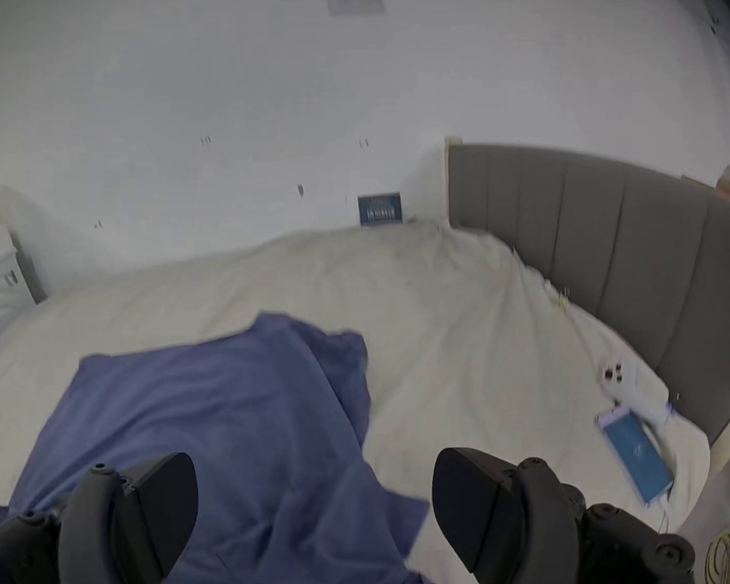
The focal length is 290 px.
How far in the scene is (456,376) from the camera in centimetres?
38.9

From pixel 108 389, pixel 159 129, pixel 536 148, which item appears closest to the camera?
pixel 108 389

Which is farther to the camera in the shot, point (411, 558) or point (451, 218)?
point (451, 218)

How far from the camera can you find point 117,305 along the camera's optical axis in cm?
69.5

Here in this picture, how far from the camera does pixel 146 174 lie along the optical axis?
3.047 feet

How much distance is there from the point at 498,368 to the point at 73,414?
721 mm

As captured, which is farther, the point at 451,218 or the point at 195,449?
the point at 451,218

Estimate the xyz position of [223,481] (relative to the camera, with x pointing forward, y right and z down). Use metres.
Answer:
(0.256, -0.154, 0.214)

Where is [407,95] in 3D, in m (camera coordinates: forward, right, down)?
(1.008, 0.193, -0.779)

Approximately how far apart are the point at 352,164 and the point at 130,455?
113.7 centimetres

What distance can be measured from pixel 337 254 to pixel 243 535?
736 mm

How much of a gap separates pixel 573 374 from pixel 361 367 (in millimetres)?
326

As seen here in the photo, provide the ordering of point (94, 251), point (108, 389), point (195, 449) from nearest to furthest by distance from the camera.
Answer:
point (195, 449) → point (108, 389) → point (94, 251)

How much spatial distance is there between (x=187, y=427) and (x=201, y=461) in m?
0.067

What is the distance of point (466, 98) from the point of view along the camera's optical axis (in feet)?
3.407

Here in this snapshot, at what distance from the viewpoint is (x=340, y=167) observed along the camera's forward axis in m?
1.095

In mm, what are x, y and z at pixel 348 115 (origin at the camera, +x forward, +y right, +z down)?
(1013, -40, -683)

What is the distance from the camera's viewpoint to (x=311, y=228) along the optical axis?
1.178 meters

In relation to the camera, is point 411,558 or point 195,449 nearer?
point 411,558

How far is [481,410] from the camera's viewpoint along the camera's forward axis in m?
0.336

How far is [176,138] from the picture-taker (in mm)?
903

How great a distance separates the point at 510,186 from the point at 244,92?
3.187 feet

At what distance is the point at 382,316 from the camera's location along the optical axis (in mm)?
536
